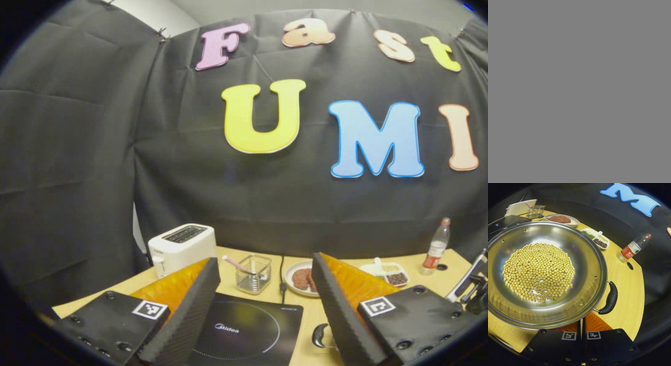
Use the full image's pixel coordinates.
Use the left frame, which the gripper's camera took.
**Question:** Check whether the distance from the camera to the white toaster at pixel <182, 244> is below 130 centimetres. Return a boolean.
**Answer:** True

**Question:** Check whether the distance from the camera to the spot at <222, 277> is below 40 centimetres. Return a boolean.
**Answer:** False

**Question:** Check whether the distance from the camera to the spot at <295, 133> is below 100 centimetres. Return a boolean.
**Answer:** True

**Question:** Check whether the distance from the camera to the spot at <174, 141> is below 56 centimetres. Return a boolean.
**Answer:** False

**Question:** Check whether the distance from the camera to the spot at <126, 238> is below 60 centimetres. Return a boolean.
**Answer:** False

